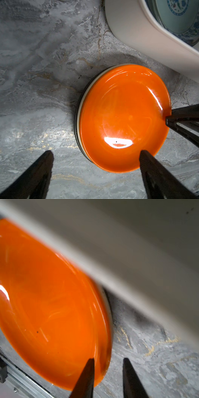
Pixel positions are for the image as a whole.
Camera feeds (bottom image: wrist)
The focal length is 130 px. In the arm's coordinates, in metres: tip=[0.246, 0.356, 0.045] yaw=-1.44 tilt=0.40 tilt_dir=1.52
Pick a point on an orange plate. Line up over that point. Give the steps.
Orange plate: at (43, 300)
Where the gripper would land: (107, 365)
Error right in the picture ≈ -0.081 m
Error up in the picture ≈ 0.025 m
Picture right, in the arm's axes = (cos(yaw), sin(yaw)) = (cos(-1.44), sin(-1.44)) = (0.130, -0.991)
Picture up, in the arm's axes = (-sin(yaw), cos(yaw)) = (0.991, 0.130)
Move = error right * picture right + error up * picture up = -0.081 * (0.130, -0.991) + 0.025 * (0.991, 0.130) = (0.014, 0.084) m
New position = tip + move = (0.246, 0.356) + (0.014, 0.084) = (0.260, 0.440) m
Length of the move = sqrt(0.014^2 + 0.084^2) = 0.085 m
Lined up before moving (within 0.02 m)? 0.085 >= 0.02, so no
